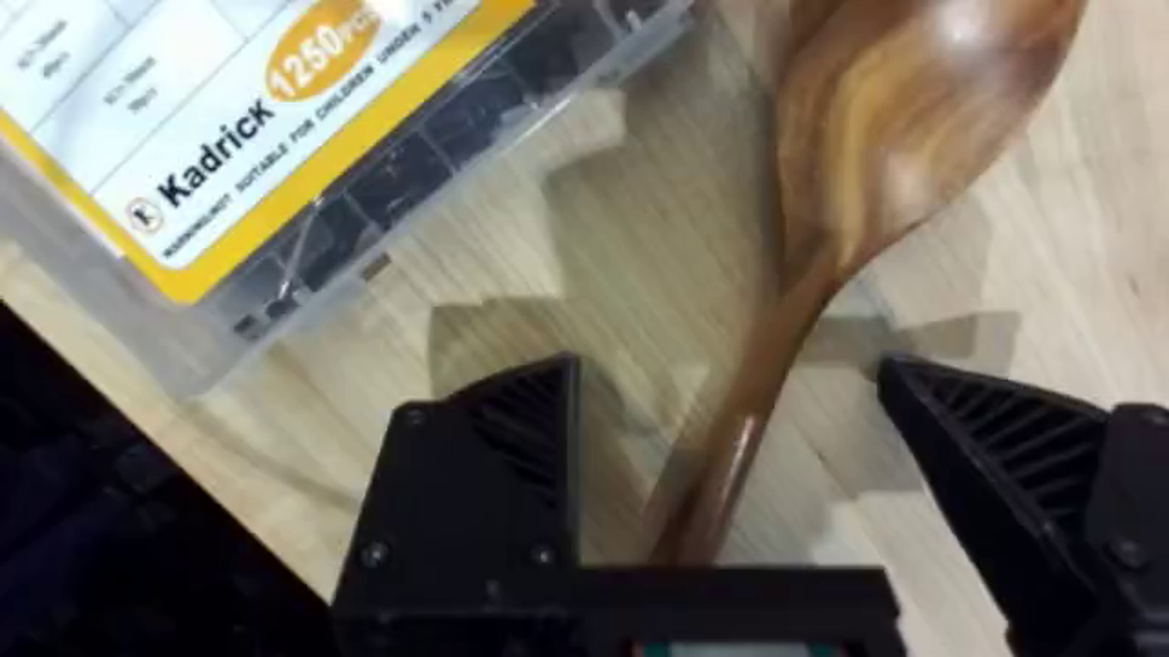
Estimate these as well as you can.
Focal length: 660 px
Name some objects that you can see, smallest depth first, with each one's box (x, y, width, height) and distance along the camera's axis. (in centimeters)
clear plastic organizer box: [0, 0, 690, 396]; 15.0 cm
brown wooden spoon: [654, 0, 433, 564]; 16.4 cm

